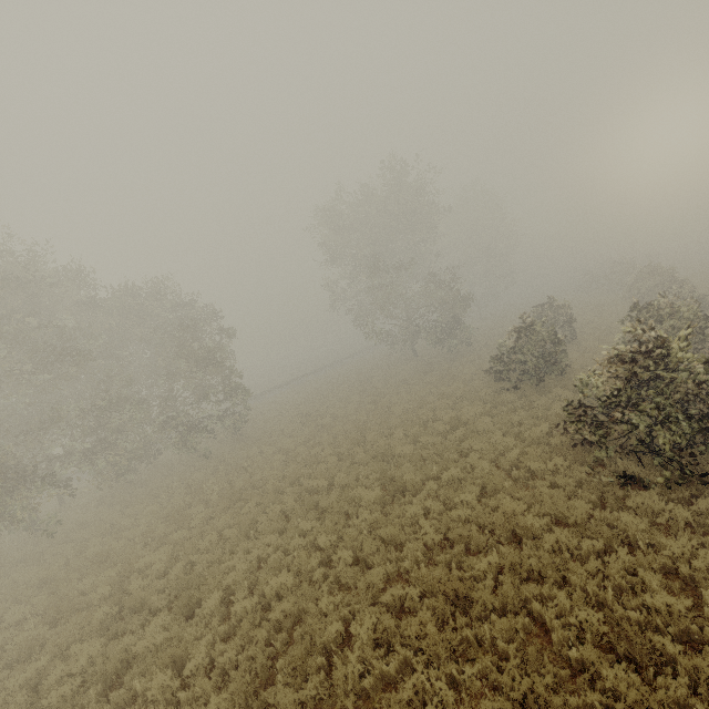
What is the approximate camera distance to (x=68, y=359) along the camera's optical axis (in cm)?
1752

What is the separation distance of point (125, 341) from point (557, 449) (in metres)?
21.1

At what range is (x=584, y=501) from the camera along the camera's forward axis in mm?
8508

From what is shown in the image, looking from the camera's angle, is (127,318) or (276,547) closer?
(276,547)

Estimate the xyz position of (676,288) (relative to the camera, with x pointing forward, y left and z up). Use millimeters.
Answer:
(21234, -19277, 3948)

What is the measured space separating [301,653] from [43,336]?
54.6 feet

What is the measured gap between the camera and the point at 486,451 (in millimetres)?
12422

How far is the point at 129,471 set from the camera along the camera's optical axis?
20562 millimetres

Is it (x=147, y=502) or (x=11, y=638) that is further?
(x=147, y=502)

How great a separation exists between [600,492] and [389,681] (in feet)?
21.6

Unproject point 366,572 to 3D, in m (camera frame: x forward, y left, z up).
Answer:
(8.57, -0.28, -5.26)

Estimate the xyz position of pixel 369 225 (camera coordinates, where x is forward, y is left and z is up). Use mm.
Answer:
(31891, -1345, 11610)

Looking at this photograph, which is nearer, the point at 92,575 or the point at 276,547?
the point at 276,547

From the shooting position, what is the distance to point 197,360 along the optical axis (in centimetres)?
2066

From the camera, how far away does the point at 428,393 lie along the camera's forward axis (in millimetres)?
22062

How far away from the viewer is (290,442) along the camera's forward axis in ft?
65.4

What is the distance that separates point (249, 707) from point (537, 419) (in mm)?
12853

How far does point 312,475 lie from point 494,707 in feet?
35.2

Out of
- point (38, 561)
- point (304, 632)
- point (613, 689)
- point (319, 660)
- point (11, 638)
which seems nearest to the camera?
point (613, 689)

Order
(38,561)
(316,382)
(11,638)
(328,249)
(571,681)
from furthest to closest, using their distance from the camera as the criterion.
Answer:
(316,382) > (328,249) > (38,561) > (11,638) > (571,681)

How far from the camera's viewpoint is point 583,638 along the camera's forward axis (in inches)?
230
